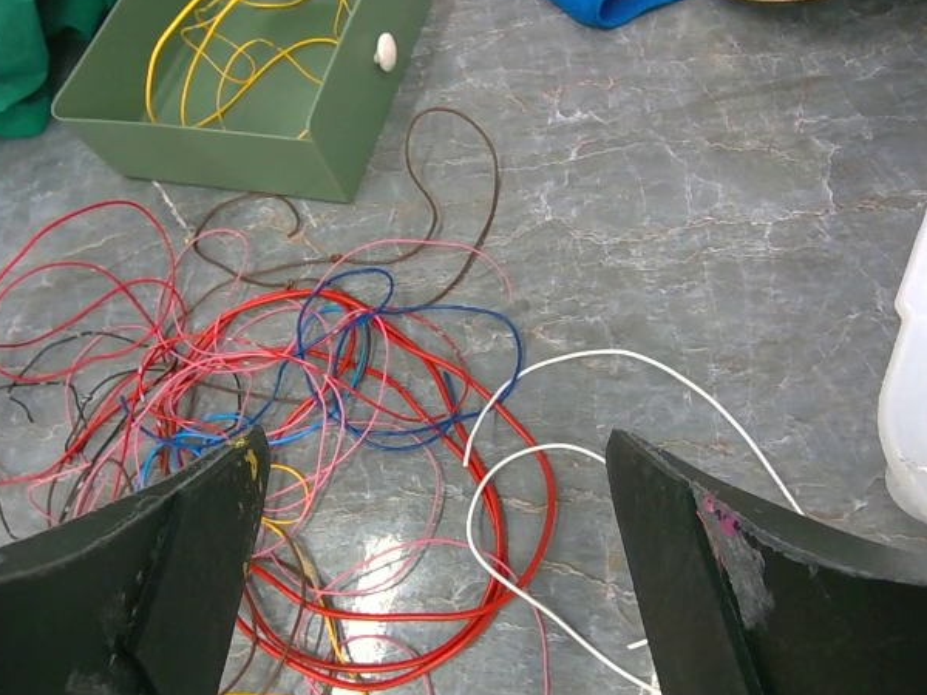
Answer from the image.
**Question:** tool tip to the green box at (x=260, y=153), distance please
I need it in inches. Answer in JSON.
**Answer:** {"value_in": 10.4}

